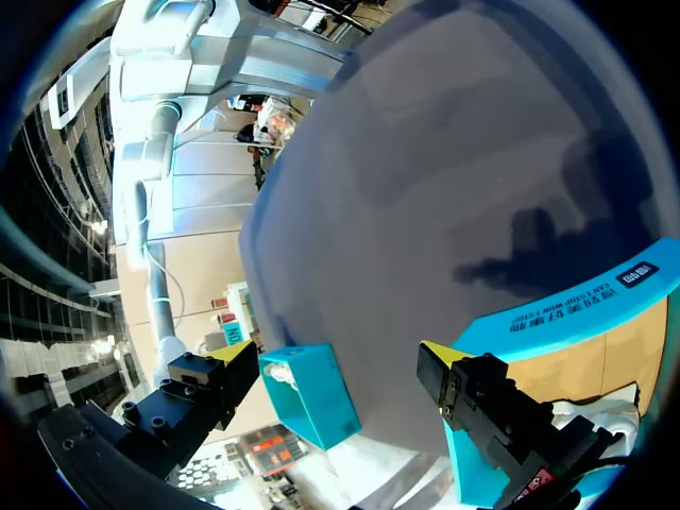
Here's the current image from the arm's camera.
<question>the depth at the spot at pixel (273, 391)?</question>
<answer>30.4 inches.</answer>
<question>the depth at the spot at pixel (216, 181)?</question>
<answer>91.8 inches.</answer>
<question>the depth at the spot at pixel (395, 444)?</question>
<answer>17.3 inches.</answer>
